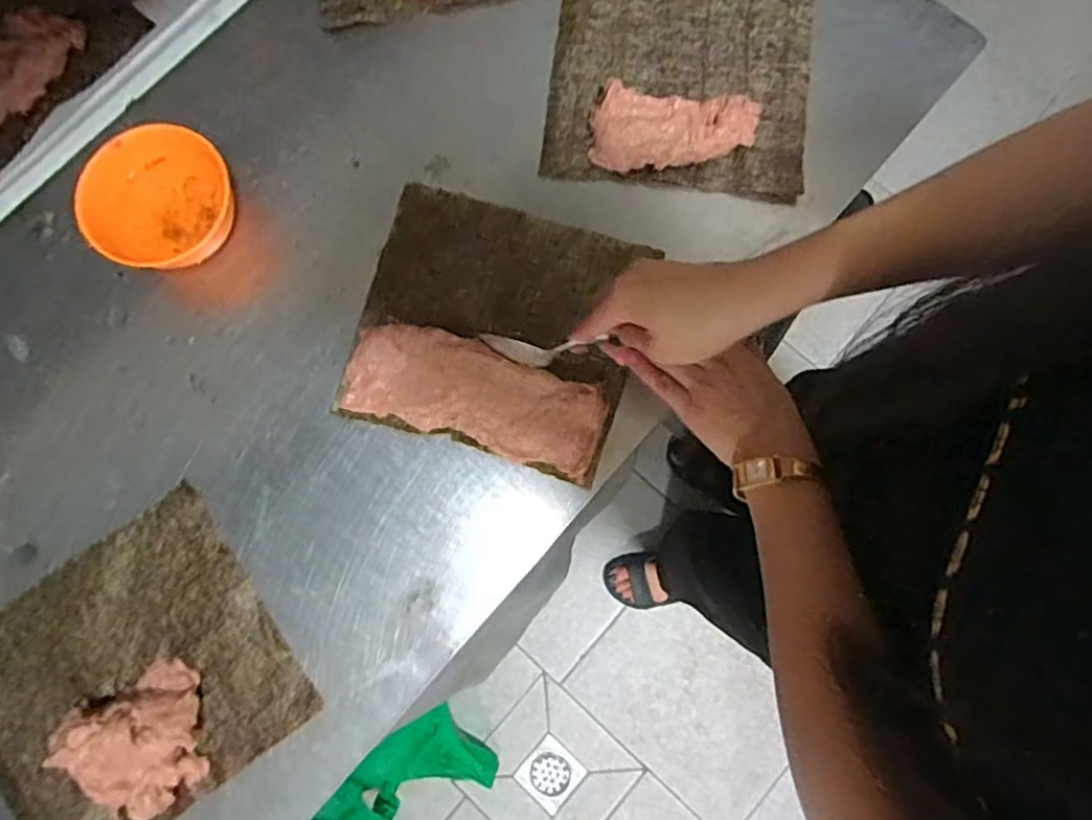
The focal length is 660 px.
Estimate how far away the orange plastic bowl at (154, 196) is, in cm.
48.3
